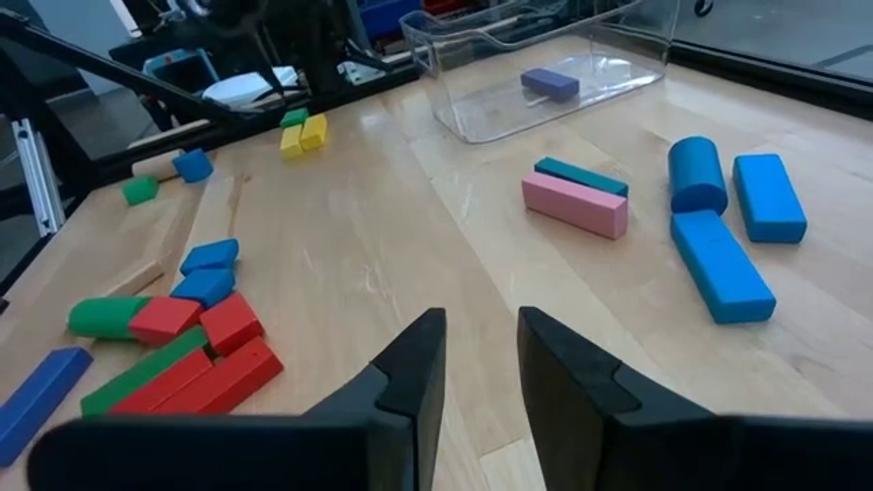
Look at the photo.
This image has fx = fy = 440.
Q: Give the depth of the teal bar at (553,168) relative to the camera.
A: 32 centimeters
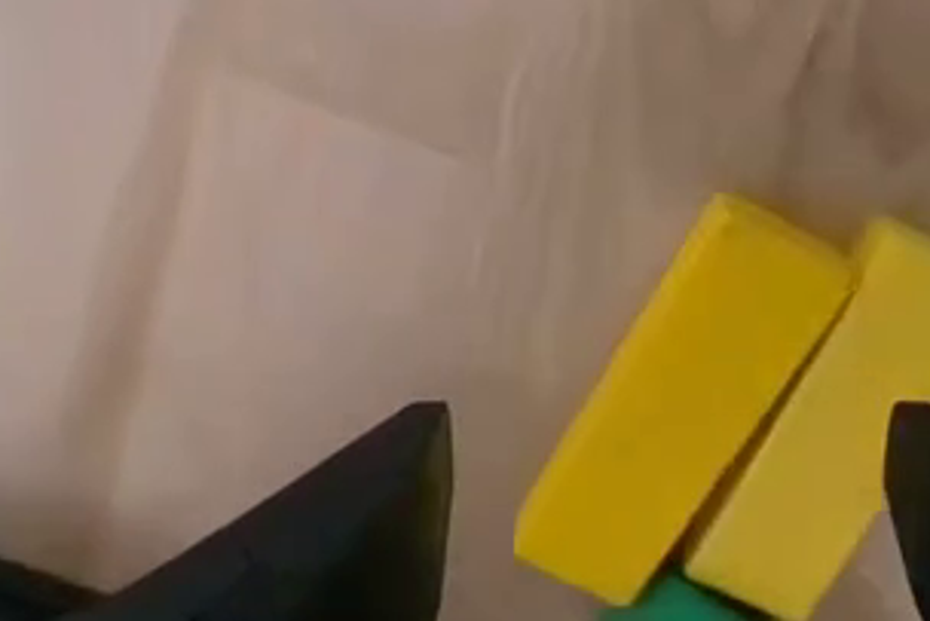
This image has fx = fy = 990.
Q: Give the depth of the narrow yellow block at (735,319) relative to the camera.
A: 15 centimeters
